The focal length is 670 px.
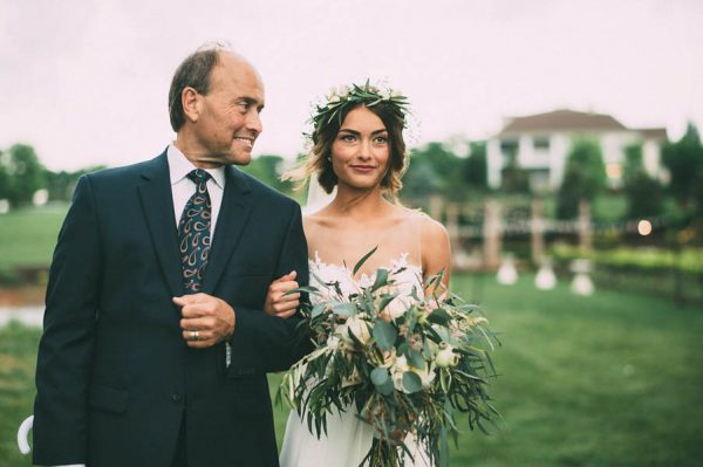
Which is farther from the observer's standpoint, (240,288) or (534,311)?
(534,311)

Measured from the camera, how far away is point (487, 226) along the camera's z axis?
2595 centimetres

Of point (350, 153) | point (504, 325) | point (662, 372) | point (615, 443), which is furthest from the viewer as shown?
point (504, 325)

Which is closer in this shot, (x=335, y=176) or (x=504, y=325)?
(x=335, y=176)

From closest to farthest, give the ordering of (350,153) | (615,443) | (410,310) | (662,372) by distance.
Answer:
(410,310)
(350,153)
(615,443)
(662,372)

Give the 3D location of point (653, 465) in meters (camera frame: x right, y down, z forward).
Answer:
(2.67, 2.06, 5.91)

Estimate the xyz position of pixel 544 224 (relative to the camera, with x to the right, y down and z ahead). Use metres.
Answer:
(8.59, -0.42, 29.72)

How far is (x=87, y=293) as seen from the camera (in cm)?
245

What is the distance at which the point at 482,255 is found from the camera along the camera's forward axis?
2723 centimetres

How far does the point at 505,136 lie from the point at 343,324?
57069 mm

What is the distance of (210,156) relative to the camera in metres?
2.72

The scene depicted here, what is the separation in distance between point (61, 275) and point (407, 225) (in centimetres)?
179

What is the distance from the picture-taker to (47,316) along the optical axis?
249 cm

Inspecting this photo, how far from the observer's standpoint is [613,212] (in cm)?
3481

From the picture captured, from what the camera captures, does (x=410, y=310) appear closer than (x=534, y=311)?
Yes

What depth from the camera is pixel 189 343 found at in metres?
2.44

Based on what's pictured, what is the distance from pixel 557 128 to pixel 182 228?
58.8 metres

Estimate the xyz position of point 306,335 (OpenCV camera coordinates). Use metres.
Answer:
(-0.19, 0.43, 2.83)

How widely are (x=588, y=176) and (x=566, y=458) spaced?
40.1 metres

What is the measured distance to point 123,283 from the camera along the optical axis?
2480mm

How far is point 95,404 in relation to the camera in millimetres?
2486

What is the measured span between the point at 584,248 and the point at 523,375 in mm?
18242

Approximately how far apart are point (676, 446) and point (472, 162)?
1408 inches
